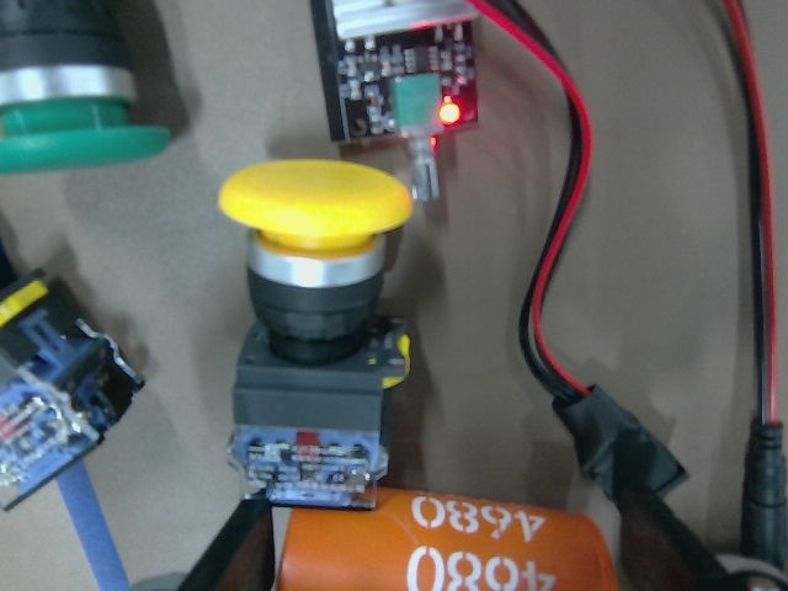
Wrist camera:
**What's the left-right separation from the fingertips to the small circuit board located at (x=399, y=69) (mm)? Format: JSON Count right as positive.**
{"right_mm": -12}

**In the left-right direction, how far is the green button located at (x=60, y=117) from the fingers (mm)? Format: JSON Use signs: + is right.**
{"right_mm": -77}

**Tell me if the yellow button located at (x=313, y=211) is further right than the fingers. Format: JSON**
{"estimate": false}

